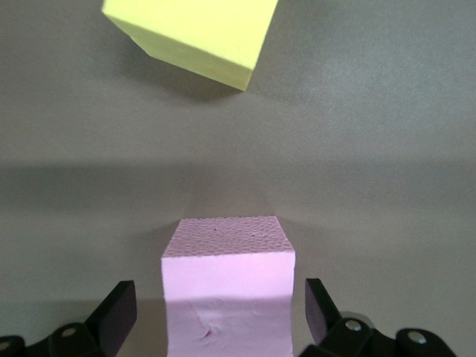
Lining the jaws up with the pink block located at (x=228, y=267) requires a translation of 0.2 in right and 1.0 in up.
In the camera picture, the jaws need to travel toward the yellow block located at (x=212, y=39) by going up.
